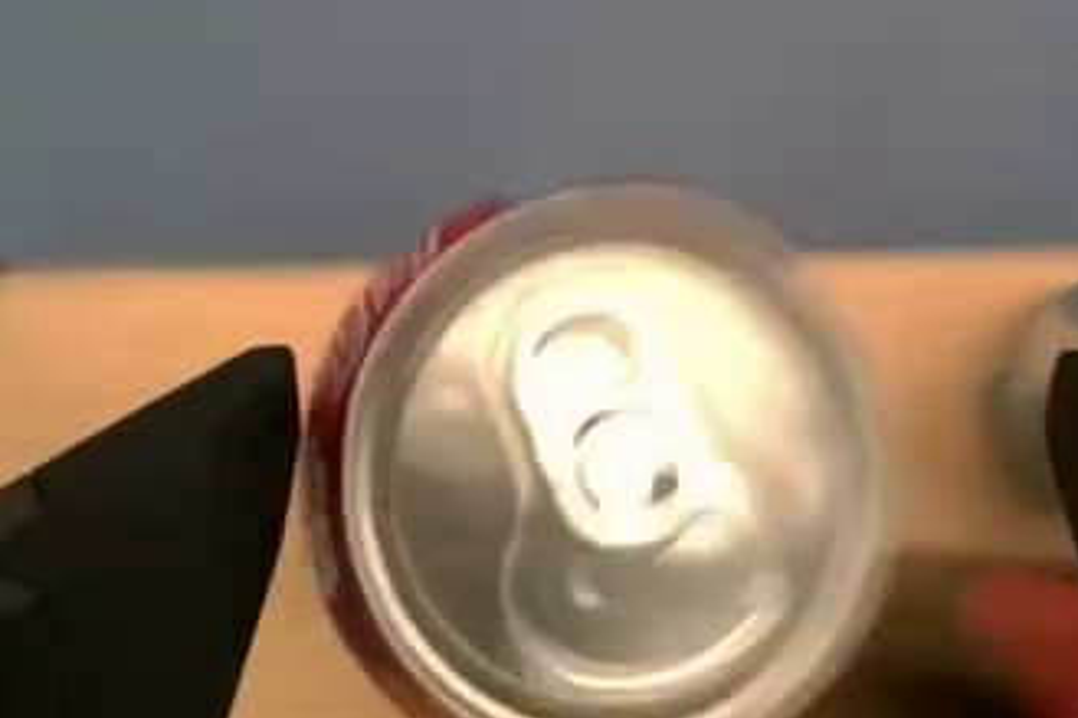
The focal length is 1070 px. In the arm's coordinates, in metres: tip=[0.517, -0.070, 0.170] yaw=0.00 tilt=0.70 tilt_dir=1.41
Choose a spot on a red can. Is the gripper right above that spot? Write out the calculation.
Red can: pixel (607, 483)
Where the gripper would land: (688, 400)
Error right in the picture: about -0.009 m
Error up in the picture: about -0.009 m
Picture right, in the arm's axes = (cos(yaw), sin(yaw)) = (cos(0.00), sin(0.00)) = (1.000, 0.000)
Picture up, in the arm's axes = (-sin(yaw), cos(yaw)) = (0.000, 1.000)
Move = error right * picture right + error up * picture up = -0.009 * (1.000, 0.000) + (-0.009) * (0.000, 1.000) = (-0.009, -0.009) m
New position = tip + move = (0.517, -0.070) + (-0.009, -0.009) = (0.508, -0.079) m
Length of the move = sqrt((-0.009)^2 + (-0.009)^2) = 0.013 m
Lined up (within 0.02 m)? 0.013 < 0.02, so yes
